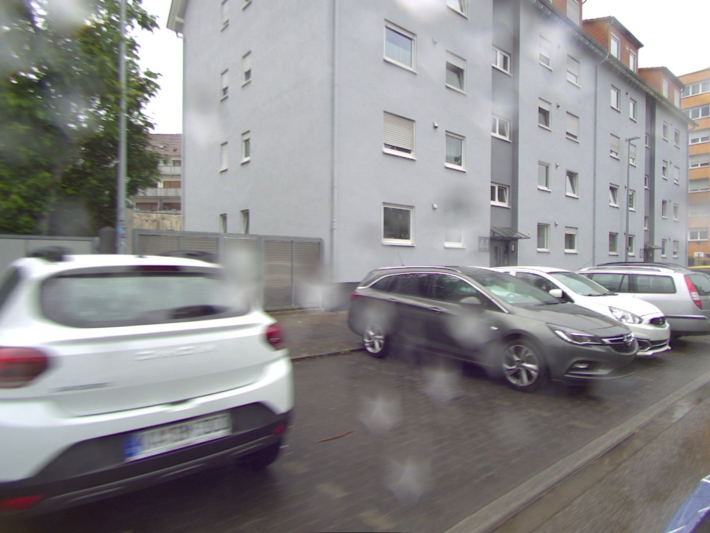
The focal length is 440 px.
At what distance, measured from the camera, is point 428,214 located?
1486 cm

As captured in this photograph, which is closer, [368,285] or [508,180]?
[368,285]

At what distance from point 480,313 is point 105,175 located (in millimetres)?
7606

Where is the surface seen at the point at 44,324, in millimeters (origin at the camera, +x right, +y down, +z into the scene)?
(-1542, 277, 2223)

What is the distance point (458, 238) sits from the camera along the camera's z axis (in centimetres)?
1618

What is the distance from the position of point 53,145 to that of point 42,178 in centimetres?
71

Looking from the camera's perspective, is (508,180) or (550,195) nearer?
(508,180)

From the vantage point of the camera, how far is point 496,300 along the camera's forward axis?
5679 mm

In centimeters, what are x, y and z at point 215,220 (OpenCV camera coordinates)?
(-567, -182, 1812)

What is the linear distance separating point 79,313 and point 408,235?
505 inches

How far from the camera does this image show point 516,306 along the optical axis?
5.47 meters

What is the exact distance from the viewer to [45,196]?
855 cm

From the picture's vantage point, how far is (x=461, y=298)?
6014mm

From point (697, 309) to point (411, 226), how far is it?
26.8ft

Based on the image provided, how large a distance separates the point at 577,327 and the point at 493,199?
15406mm

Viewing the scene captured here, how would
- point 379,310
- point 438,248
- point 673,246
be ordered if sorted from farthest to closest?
point 673,246 > point 438,248 > point 379,310

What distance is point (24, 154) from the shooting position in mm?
7924

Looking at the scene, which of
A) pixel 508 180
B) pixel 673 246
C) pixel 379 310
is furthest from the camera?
pixel 673 246

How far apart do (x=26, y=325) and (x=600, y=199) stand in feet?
87.0

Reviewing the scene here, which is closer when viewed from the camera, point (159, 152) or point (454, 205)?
point (159, 152)

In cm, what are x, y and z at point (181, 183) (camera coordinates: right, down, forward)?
(-821, -378, 2101)

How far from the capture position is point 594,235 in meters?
23.4

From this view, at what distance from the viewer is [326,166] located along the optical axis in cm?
1219
